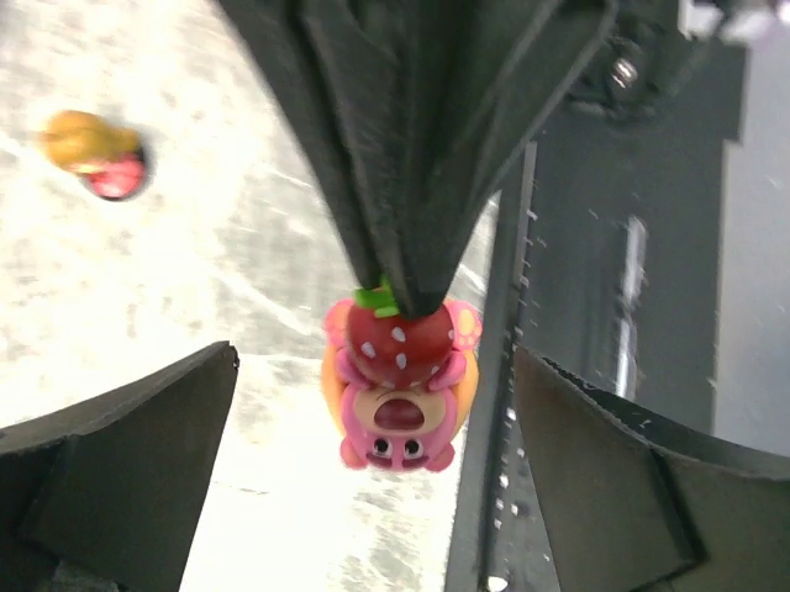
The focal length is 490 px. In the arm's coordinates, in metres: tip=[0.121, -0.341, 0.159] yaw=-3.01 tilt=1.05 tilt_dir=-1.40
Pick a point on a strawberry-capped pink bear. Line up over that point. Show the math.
Strawberry-capped pink bear: pixel (396, 428)
Going straight down, the gripper lands at: (374, 356)
Offset right in the image ≈ 0.008 m
Offset up in the image ≈ -0.021 m
Image right, in the arm's axes = (cos(yaw), sin(yaw)) = (cos(-3.01), sin(-3.01)) = (-0.991, -0.131)
Image up, in the arm's axes = (-sin(yaw), cos(yaw)) = (0.131, -0.991)
Move = offset right × image right + offset up × image up = 0.008 × (-0.991, -0.131) + (-0.021) × (0.131, -0.991) = (-0.011, 0.020) m
Target = tip + move = (0.121, -0.341) + (-0.011, 0.020) = (0.110, -0.321) m
Distance to move = √((-0.011)² + 0.020²) = 0.023 m
Lined up to begin with (within 0.02 m)? 0.023 ≥ 0.02, so no
